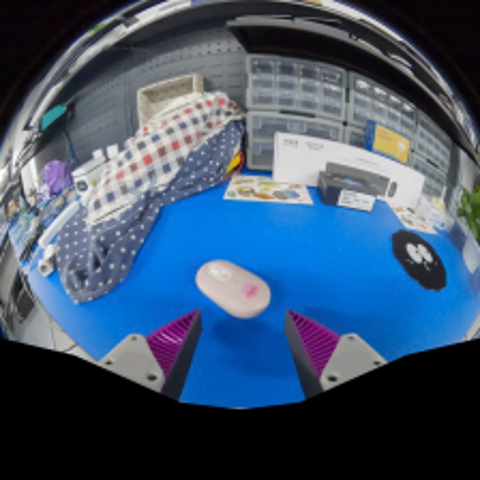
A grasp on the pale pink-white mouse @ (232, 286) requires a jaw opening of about 5.7cm.
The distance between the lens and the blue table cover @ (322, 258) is 28.6cm.
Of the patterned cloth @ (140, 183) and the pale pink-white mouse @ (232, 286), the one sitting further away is the patterned cloth.
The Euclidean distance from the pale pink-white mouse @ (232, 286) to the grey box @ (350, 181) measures 41.1cm.
